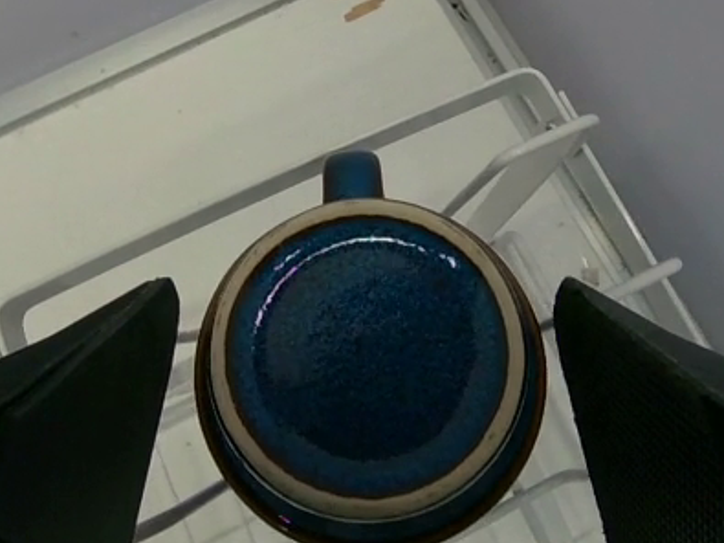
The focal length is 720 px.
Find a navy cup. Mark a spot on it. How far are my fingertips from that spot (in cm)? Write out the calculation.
Where the fingertips would meet: pixel (359, 270), depth ~ 14.9 cm
Navy cup: pixel (372, 376), depth ~ 11.4 cm
Ahead = object depth - fingertip depth = 11.4 - 14.9 = -3.5 cm
Right of the fingertips ~ 0.2 cm
Down from the fingertips ~ 1.3 cm
Distance = sqrt(ahead**2 + right**2 + down**2) = sqrt((-3.5)**2 + 0.2**2 + 1.3**2) = 3.7 cm
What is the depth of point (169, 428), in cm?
39.6
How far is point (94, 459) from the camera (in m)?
0.098
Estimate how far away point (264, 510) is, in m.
0.113
